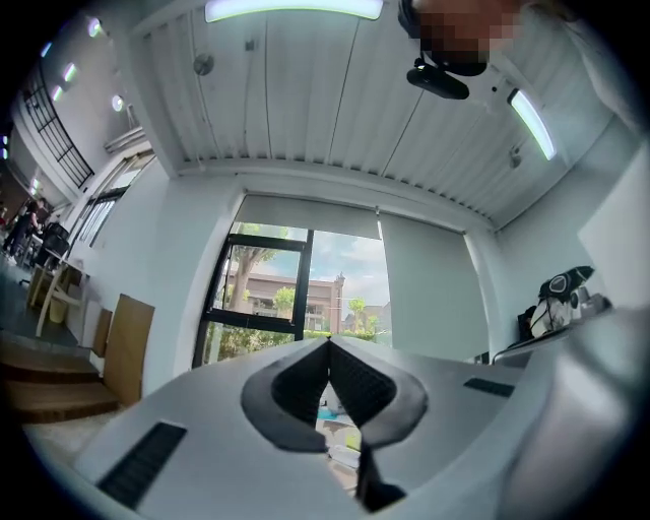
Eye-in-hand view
Q: What distance is point (196, 177) from the camera at (feet)? Number only.
A: 4.9
Q: What distance is point (236, 304) from the camera at (feet)? Number only.
A: 4.3
Q: What distance is point (216, 242) from the camera at (feet)? Number only.
A: 4.3
Q: What distance is point (418, 173) from the camera at (feet)? Number only.
A: 5.4
Q: What distance is point (282, 160) from the camera at (feet)? Number only.
A: 5.4
Q: What distance is point (417, 329) from the camera at (feet)? Number only.
A: 4.3
